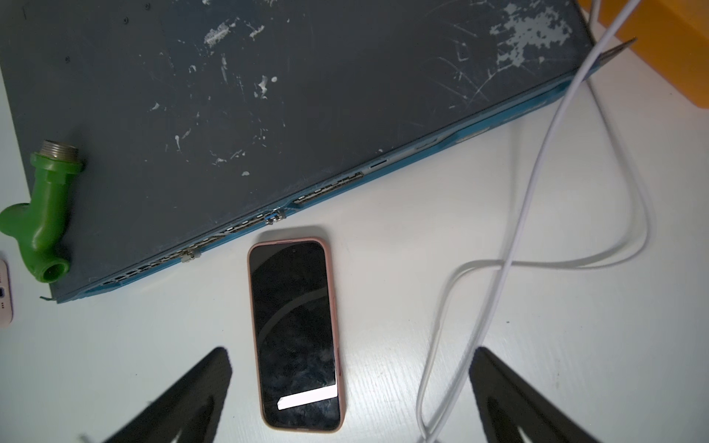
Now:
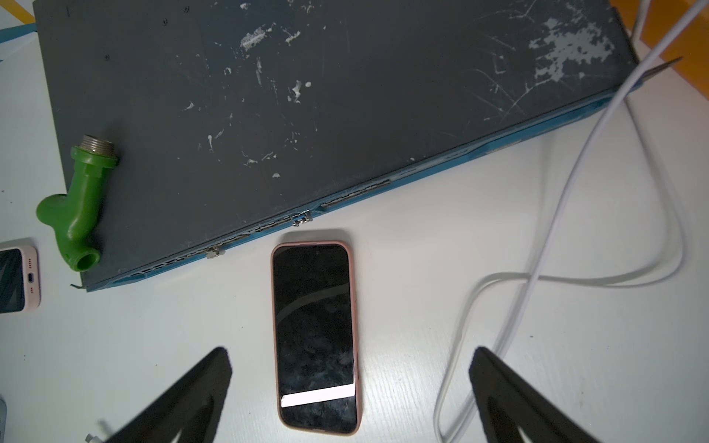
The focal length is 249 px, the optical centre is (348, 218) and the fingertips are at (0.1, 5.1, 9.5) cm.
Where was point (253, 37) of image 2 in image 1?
[217, 33]
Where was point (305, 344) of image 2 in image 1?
[285, 343]
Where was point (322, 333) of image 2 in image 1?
[302, 331]
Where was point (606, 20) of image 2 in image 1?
[563, 3]
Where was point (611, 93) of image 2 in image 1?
[571, 76]
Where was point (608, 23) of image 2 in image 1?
[565, 7]
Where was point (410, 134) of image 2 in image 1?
[377, 125]
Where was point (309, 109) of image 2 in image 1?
[276, 104]
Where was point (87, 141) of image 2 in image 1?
[48, 147]
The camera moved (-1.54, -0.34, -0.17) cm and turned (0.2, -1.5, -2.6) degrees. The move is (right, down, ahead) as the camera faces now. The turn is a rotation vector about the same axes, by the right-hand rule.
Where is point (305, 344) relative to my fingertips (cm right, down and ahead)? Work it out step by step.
Match in image 1: (285, 343)
Lens distortion: small
Corrected for the turn = (285, 343) rotated by (-0.2, 1.5, 2.6) degrees = (286, 340)
Disparity in x = 286 - 305 = -19 px
Pixels from centre = 286 - 348 = -62 px
Depth = (focal length * move right - pixels from centre * move ahead) / disparity = (249 * (-1.54) - (-62) * (-0.17)) / (-19) = (-383.46 - 10.54) / (-19) = -394 / (-19) = 20.7 cm
Right of the camera ~ -3.6 cm
Down from the camera ~ 9.8 cm
Offset = (right, down, depth) - fingertips = (-3.6, 9.8, 20.7) - (0.1, 5.1, 9.5) = (-3.7, 4.7, 11.2) cm
Between the fingers? no
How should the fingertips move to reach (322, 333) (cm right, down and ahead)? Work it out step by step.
Match in image 1: (302, 331)
Lens distortion: small
Corrected for the turn = (302, 331) rotated by (-0.2, 1.5, 2.6) degrees = (304, 329)
Disparity in x = 304 - 322 = -18 px
Pixels from centre = 304 - 348 = -44 px
Depth = (focal length * move right - pixels from centre * move ahead) / disparity = (249 * (-1.54) - (-44) * (-0.17)) / (-18) = (-383.46 - 7.48) / (-18) = -390.94 / (-18) = 21.7 cm
Right of the camera ~ -2.3 cm
Down from the camera ~ 9.4 cm
Offset = (right, down, depth) - fingertips = (-2.3, 9.4, 21.7) - (0.1, 5.1, 9.5) = (-2.4, 4.3, 12.2) cm
Between the fingers? no
